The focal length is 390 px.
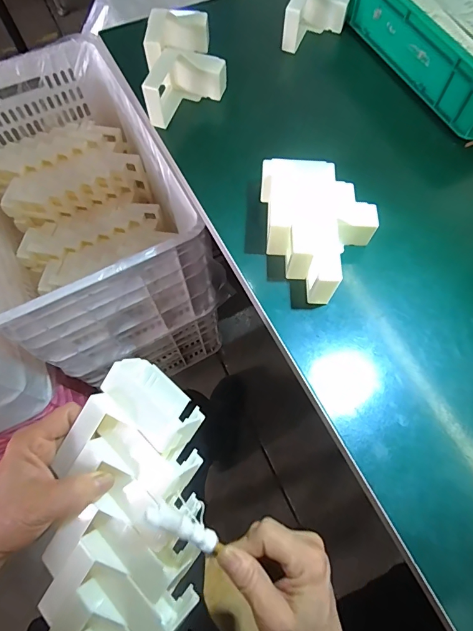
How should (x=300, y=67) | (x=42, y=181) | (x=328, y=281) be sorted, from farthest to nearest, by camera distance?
(x=42, y=181), (x=300, y=67), (x=328, y=281)

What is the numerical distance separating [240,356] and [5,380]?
619 mm

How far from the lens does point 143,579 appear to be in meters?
0.28

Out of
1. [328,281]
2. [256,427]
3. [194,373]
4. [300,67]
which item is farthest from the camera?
[194,373]

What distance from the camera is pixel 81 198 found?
0.84 meters

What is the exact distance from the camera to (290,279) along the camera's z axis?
0.40 meters

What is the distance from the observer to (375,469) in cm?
33.0

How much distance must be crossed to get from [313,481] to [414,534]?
0.72 meters

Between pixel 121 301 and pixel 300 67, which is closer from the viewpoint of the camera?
pixel 300 67

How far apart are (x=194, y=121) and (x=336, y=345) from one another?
13.82 inches

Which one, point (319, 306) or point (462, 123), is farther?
point (462, 123)

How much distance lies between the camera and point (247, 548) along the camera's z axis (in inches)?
11.76

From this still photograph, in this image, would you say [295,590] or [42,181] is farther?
[42,181]

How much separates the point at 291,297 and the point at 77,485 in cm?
24.5

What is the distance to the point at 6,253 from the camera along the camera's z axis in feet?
2.50

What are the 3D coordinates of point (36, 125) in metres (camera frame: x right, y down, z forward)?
(-0.442, -0.421, 0.857)

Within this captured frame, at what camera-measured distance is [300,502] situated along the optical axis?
0.99 metres

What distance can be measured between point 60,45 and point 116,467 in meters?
0.83

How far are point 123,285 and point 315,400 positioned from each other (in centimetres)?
38.0

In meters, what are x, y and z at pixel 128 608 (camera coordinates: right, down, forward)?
(-0.079, 0.215, 0.295)

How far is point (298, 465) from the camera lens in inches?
39.63

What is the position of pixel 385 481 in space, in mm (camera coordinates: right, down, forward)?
(126, 139, 328)

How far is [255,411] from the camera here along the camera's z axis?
3.431 ft
